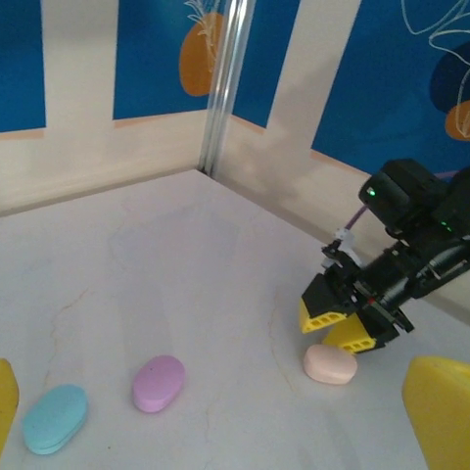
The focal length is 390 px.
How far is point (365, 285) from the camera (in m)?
0.400
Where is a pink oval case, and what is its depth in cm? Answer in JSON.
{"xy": [329, 364], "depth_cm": 43.3}
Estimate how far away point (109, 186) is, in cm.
75.7
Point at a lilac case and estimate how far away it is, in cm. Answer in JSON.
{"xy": [158, 382], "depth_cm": 37.5}
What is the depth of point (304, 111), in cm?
74.4
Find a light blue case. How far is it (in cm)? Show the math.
Location: (55, 418)
Edge pixels: (38, 401), (73, 436)
Apparent size = sqrt((73 - 38)^2 + (436 - 401)^2) = 49 px
True size: about 4.3 cm
Distance from the camera = focal length * true size / apparent size = 390 * 4.3 / 49 = 34.2 cm
